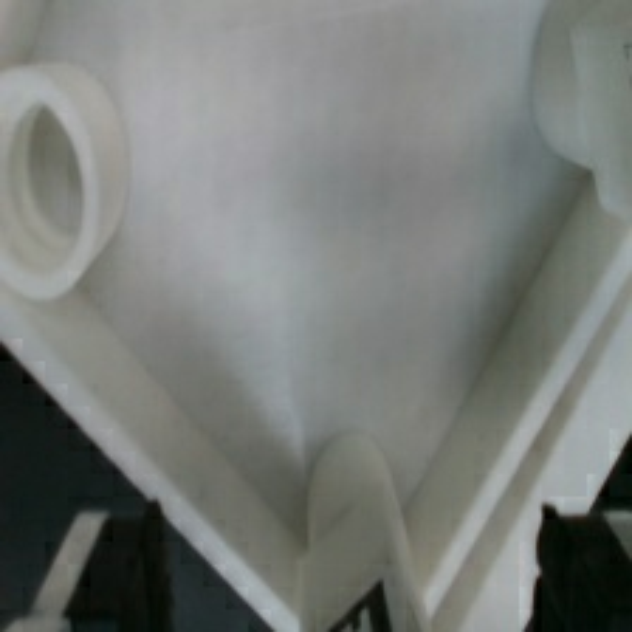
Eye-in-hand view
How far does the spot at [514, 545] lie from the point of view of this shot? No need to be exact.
15 cm
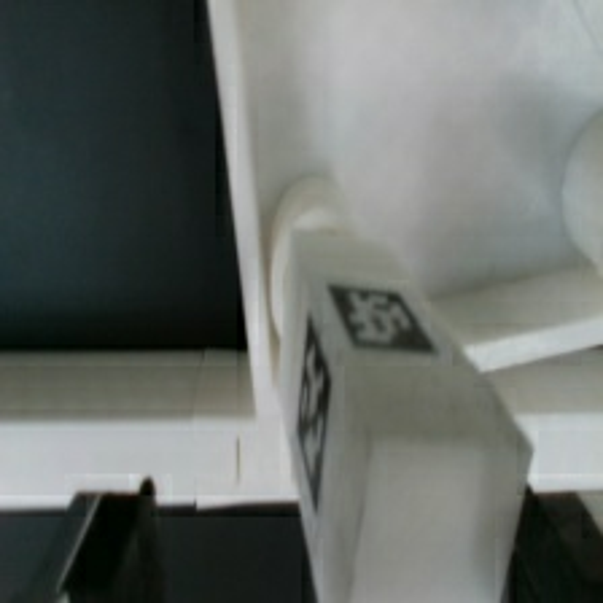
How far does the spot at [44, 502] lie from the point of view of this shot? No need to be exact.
15 cm
